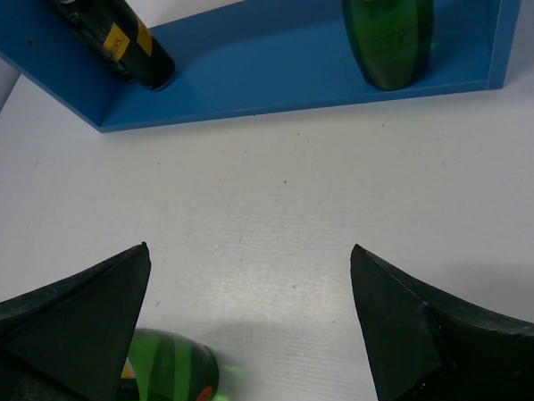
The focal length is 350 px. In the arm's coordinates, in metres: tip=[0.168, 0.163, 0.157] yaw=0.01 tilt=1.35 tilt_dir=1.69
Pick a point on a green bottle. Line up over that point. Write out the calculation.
Green bottle: pixel (389, 31)
Spot straight below the gripper: (339, 314)
Gap right in the image ≈ 0.077 m
Gap up in the image ≈ 0.198 m
Image right, in the arm's axes = (cos(yaw), sin(yaw)) = (cos(0.01), sin(0.01)) = (1.000, 0.010)
Image up, in the arm's axes = (-sin(yaw), cos(yaw)) = (-0.010, 1.000)
Move = gap right * image right + gap up * image up = 0.077 * (1.000, 0.010) + 0.198 * (-0.010, 1.000) = (0.075, 0.199) m
Target = tip + move = (0.168, 0.163) + (0.075, 0.199) = (0.243, 0.362) m
Distance to move = sqrt(0.075^2 + 0.199^2) = 0.213 m
Already lined up (within 0.02 m)? 0.213 >= 0.02, so no
